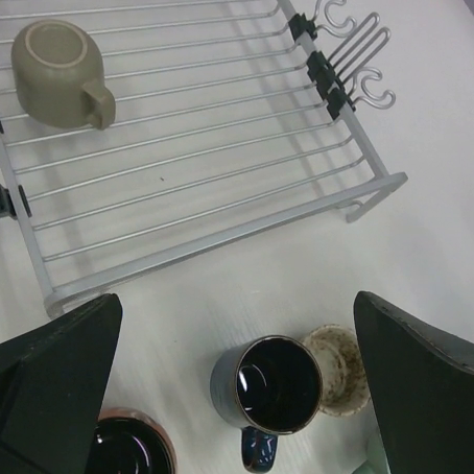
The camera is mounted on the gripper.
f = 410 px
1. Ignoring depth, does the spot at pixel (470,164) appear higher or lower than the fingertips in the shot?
higher
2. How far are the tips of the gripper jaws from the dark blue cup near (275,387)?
0.179 meters
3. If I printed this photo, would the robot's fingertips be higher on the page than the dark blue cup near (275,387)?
yes
